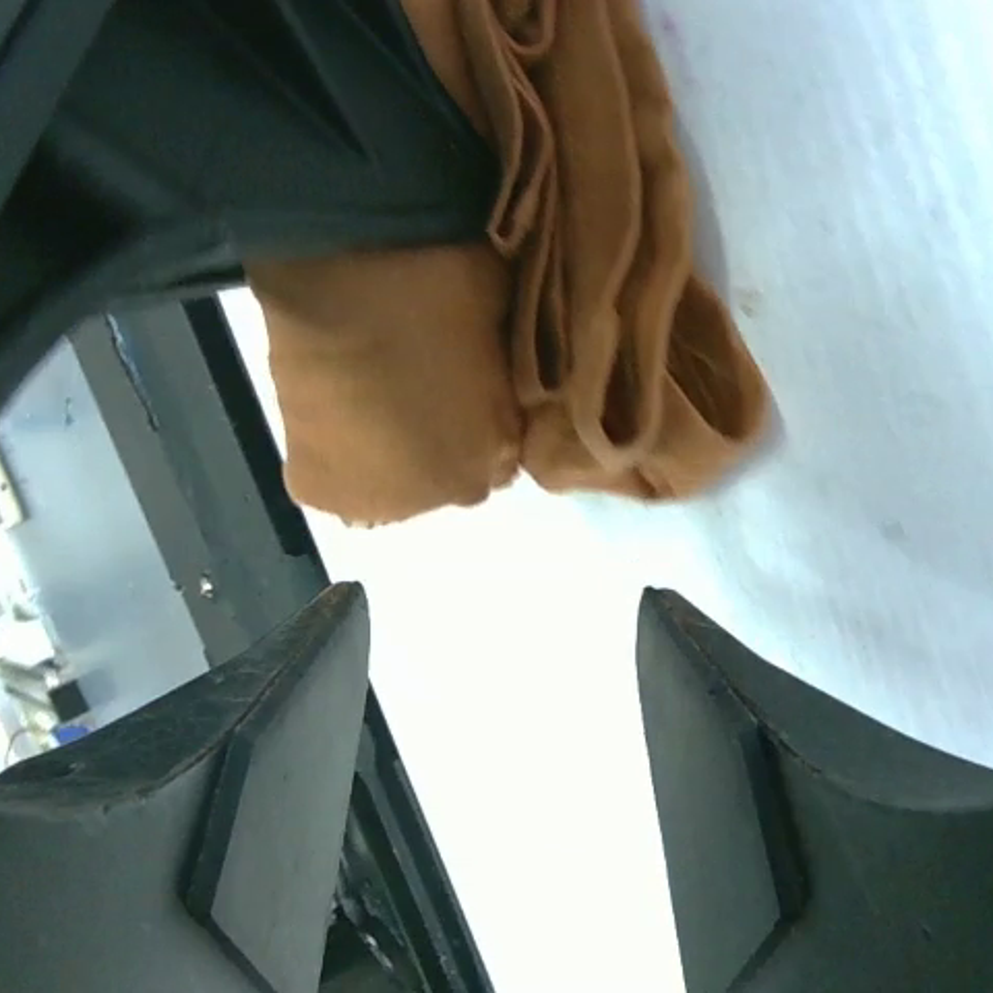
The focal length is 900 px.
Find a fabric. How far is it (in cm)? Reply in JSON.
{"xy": [532, 350], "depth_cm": 15.8}
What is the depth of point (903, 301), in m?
0.13
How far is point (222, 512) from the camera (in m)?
0.36
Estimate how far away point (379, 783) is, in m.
0.35
